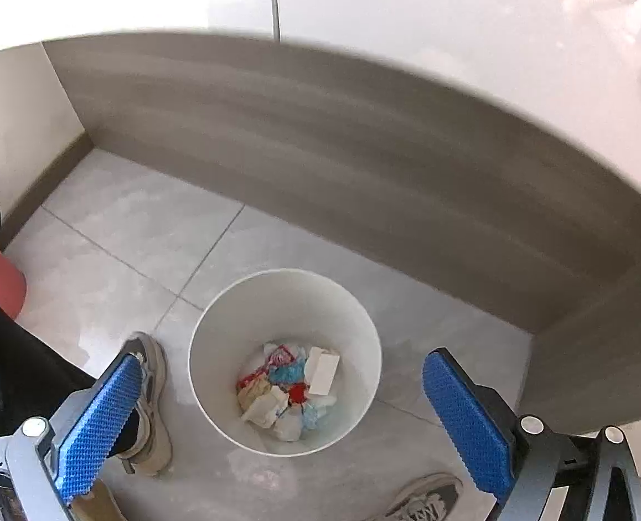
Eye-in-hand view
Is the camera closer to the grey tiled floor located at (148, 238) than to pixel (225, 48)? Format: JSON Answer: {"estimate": false}
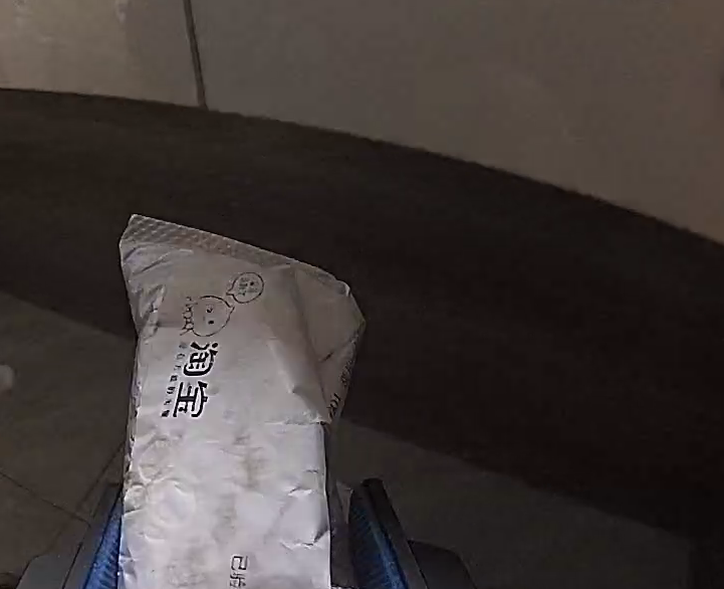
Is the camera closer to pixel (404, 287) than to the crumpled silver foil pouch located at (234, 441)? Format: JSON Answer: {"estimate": false}
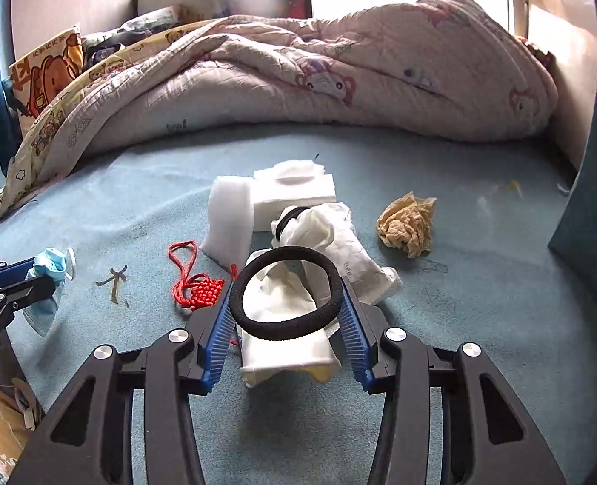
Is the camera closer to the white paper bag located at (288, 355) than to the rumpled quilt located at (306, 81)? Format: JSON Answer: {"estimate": true}
